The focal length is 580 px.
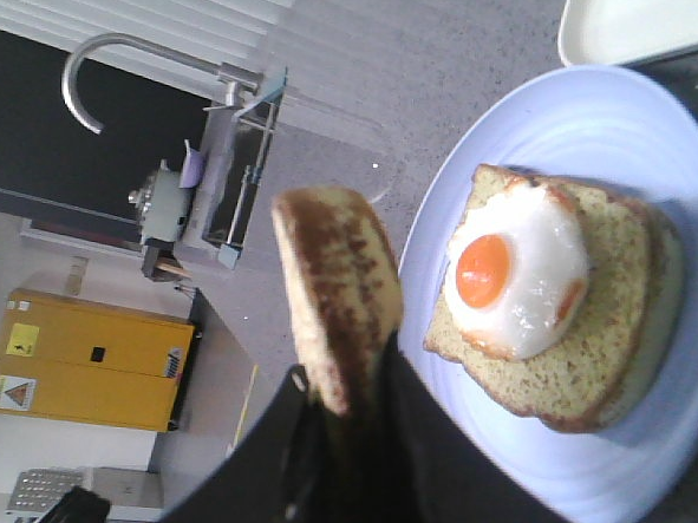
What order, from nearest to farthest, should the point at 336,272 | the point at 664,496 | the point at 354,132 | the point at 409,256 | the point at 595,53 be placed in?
1. the point at 336,272
2. the point at 664,496
3. the point at 595,53
4. the point at 409,256
5. the point at 354,132

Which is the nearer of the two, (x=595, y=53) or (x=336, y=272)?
(x=336, y=272)

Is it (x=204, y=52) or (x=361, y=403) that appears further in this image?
(x=204, y=52)

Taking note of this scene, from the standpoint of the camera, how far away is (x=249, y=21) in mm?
1288

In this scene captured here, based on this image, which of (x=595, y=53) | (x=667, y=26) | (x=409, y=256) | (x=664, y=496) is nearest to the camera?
(x=664, y=496)

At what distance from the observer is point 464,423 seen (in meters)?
0.329

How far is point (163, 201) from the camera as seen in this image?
6.024ft

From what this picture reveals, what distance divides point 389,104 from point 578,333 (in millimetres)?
354

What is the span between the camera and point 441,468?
0.250ft

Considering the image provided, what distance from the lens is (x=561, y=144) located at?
0.295 m

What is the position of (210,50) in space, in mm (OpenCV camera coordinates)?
(-364, -557, 1521)

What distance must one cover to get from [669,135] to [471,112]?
0.192m

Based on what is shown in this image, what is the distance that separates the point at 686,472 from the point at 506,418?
98 millimetres

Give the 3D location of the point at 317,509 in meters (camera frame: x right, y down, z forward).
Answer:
(-0.005, 0.039, 0.093)

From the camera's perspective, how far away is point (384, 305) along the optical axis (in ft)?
0.348

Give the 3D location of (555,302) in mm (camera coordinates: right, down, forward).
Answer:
(85, 17, 242)

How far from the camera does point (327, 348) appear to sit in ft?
0.321

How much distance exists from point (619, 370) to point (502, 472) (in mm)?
168

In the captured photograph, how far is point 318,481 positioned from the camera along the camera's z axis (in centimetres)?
9.2

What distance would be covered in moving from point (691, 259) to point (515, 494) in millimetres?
188

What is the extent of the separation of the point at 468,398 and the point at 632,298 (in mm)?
135

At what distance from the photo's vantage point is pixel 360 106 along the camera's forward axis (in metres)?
0.611

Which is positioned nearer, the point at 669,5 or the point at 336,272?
the point at 336,272
